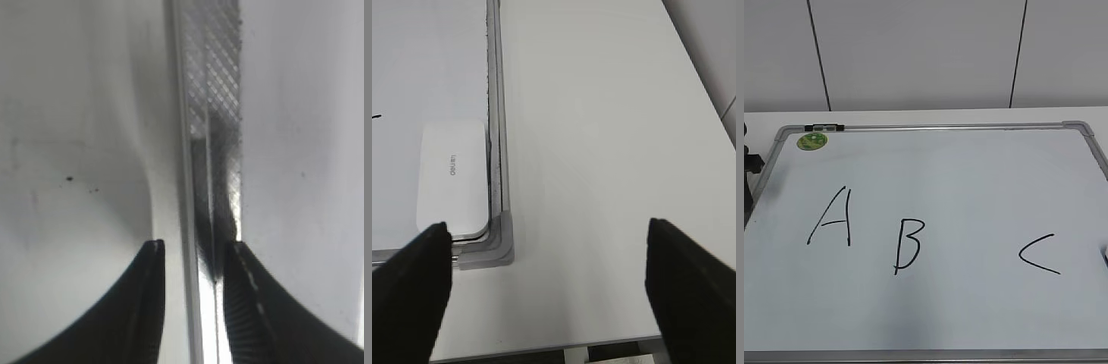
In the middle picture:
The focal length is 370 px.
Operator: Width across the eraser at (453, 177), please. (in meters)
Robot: 0.060 m
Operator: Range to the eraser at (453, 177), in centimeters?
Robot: 33.4 cm
